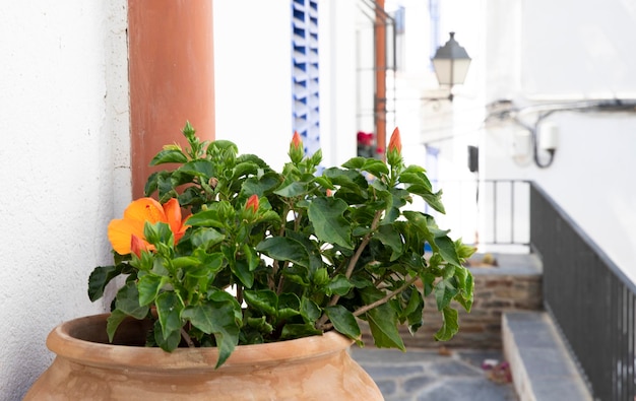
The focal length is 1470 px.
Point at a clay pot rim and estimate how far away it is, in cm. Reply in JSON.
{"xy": [184, 356], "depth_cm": 201.5}
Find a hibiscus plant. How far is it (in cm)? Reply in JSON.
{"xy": [280, 249], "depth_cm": 210.1}
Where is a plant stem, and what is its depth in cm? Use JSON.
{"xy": [353, 263], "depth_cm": 215.8}
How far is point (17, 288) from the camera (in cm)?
211.5
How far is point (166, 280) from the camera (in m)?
1.985
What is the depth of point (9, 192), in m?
2.103
